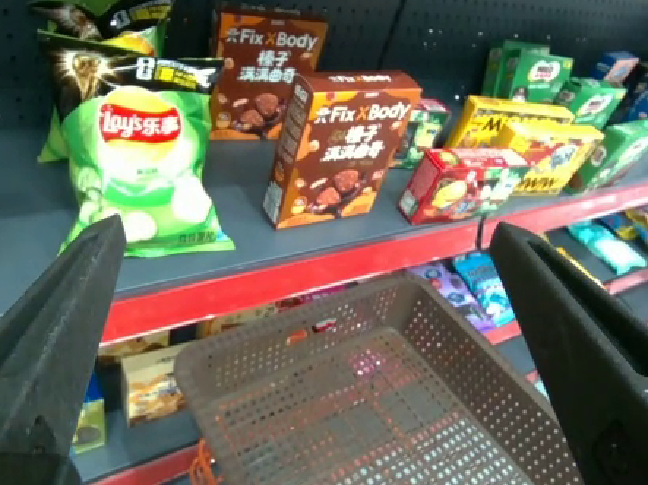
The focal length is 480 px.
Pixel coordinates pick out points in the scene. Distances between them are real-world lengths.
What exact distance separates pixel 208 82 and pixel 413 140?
0.336 metres

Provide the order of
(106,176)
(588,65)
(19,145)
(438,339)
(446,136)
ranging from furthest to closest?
(588,65) → (446,136) → (438,339) → (19,145) → (106,176)

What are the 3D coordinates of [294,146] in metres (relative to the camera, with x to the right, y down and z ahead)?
(-0.030, -0.096, 0.481)

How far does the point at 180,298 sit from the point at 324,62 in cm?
46.0

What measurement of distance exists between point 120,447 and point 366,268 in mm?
513

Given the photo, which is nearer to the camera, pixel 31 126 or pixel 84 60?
pixel 84 60

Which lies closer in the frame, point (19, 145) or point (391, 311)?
point (19, 145)

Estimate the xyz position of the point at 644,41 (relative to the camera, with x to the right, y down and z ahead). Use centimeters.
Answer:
(75.1, -47.5, 121.1)

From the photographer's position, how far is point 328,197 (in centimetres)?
55.8

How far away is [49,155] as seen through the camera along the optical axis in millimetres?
524

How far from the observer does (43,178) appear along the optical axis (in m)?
0.506

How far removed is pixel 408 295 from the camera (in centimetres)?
66.6

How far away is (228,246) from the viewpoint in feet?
1.665

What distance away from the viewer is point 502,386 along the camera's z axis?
0.583 m

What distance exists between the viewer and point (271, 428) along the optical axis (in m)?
0.536

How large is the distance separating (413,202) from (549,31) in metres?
0.603

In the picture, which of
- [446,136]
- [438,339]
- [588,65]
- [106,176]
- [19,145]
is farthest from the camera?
[588,65]

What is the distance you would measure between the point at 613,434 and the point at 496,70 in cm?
93.2

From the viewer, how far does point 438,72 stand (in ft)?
2.927

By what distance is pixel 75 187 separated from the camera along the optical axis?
1.432ft

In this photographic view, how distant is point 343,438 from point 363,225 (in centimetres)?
25.4

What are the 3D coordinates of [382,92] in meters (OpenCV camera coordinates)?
(0.056, -0.148, 0.482)

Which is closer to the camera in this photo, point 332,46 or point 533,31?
point 332,46
